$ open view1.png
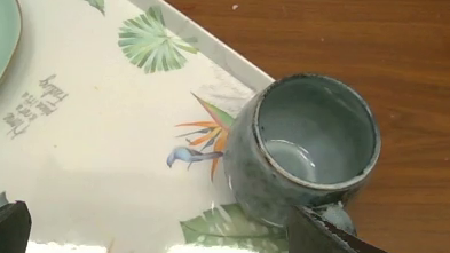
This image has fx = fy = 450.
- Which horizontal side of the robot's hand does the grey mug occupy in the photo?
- right
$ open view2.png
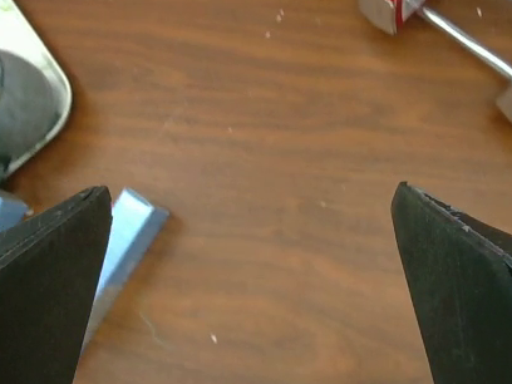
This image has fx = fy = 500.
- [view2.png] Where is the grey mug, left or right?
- left
